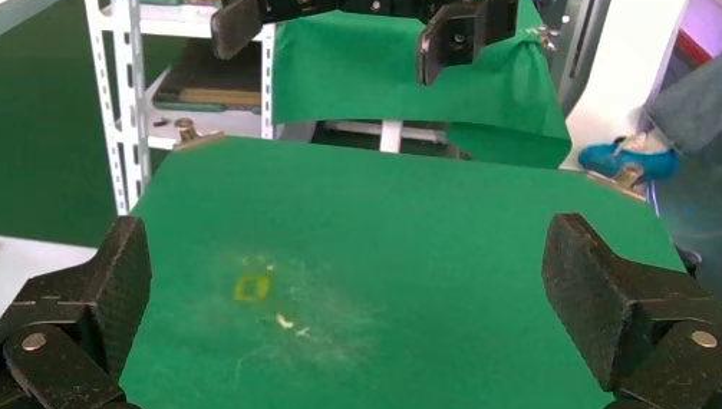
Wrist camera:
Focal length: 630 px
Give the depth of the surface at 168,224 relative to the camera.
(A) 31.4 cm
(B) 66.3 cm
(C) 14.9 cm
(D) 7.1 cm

B

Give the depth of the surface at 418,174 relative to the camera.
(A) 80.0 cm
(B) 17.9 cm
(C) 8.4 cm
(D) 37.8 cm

A

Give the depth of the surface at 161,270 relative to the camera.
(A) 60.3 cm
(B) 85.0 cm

A

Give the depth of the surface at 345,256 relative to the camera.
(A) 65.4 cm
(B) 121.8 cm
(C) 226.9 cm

A

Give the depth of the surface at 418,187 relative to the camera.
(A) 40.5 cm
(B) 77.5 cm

B

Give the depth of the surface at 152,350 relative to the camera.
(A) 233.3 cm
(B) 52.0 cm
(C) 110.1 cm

B

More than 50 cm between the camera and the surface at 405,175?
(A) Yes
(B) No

A

